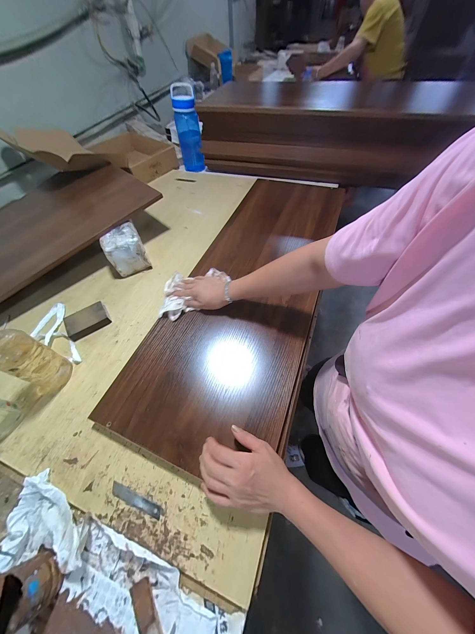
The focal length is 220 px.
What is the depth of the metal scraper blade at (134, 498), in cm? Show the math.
Edges: (112, 487), (161, 515)
True size ≈ 9.6 cm
Size in pixels = √((161 − 112)² + (515 − 487)²) = 56 px
Distance from the camera = focal length × true size / size in pixels = 220 × 9.6 / 56 = 37.7 cm
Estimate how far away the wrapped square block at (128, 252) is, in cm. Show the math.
Edges: (113, 228), (135, 274)
True size ≈ 15.3 cm
Size in pixels = √((135 − 113)² + (274 − 228)²) = 51 px
Distance from the camera = focal length × true size / size in pixels = 220 × 15.3 / 51 = 66.0 cm
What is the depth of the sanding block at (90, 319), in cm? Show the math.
Edges: (65, 331), (107, 311)
True size ≈ 12.2 cm
Size in pixels = √((107 − 65)² + (331 − 311)²) = 47 px
Distance from the camera = focal length × true size / size in pixels = 220 × 12.2 / 47 = 57.1 cm
